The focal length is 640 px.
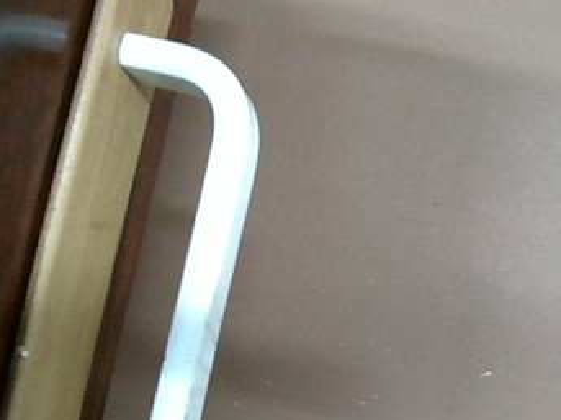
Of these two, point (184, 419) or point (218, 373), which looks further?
point (218, 373)

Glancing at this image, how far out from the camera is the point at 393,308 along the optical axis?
275 millimetres

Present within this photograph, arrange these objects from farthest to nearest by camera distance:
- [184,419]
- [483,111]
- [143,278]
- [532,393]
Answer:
[143,278] > [483,111] > [532,393] > [184,419]

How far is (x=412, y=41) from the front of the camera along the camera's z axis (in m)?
0.292

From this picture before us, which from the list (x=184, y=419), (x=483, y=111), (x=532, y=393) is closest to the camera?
(x=184, y=419)

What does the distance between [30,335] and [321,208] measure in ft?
0.568

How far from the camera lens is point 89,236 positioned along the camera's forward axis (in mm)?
146

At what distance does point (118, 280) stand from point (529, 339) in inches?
7.08

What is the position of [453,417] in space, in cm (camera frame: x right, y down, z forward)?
(7.5, 9.0, 26.1)

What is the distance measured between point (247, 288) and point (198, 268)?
0.159 metres

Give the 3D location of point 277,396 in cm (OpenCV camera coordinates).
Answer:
(-0.1, 8.3, 28.0)

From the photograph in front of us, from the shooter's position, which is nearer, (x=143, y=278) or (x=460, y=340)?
(x=460, y=340)

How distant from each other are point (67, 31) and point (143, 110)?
28mm

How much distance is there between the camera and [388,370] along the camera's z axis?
0.888 feet

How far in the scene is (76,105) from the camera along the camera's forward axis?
0.458 feet

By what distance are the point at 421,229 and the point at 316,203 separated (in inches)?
1.92

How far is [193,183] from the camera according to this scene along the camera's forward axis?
304 millimetres

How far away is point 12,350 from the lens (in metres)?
0.132

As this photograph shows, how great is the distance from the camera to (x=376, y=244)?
11.06 inches

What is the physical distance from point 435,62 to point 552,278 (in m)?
0.110

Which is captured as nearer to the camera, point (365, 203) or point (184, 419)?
point (184, 419)

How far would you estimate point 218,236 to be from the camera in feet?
0.438

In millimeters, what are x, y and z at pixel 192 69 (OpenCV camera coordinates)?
(-18, -29, 141)
